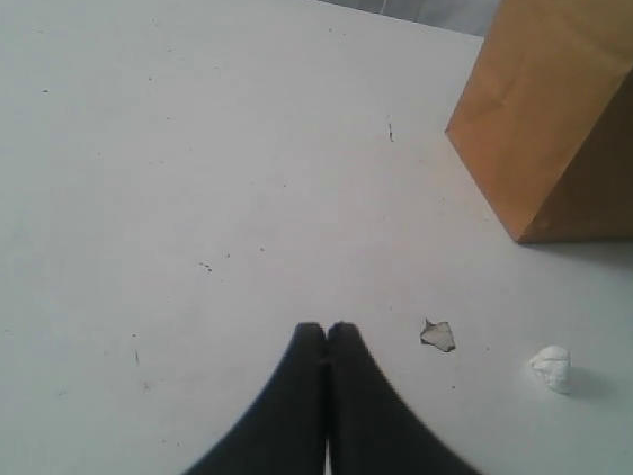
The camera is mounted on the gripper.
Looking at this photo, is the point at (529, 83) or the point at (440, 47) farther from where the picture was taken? The point at (440, 47).
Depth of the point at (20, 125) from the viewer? 14.8 inches.
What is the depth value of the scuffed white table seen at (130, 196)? 13.7 inches.
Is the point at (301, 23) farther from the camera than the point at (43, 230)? Yes.
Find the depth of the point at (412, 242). 14.8 inches.
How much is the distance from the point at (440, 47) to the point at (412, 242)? 14.4 inches.
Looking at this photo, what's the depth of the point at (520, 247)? 15.7 inches.
